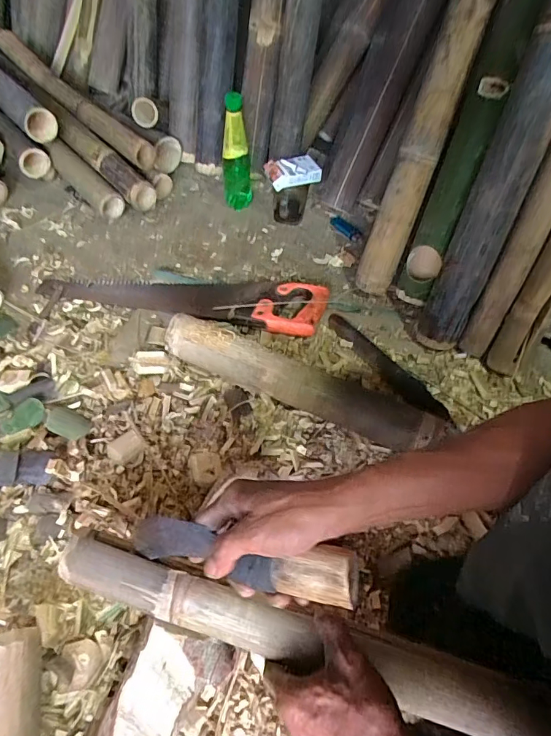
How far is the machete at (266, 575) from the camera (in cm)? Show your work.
Edges: (132, 537), (359, 581)
True size ~ 20.1 cm
Size in pixels = sqrt((359 - 132)**2 + (581 - 537)**2) = 231 px
Focal length ~ 450 px
Depth = focal length * true size / size in pixels = 450 * 20.1 / 231 = 39.2 cm
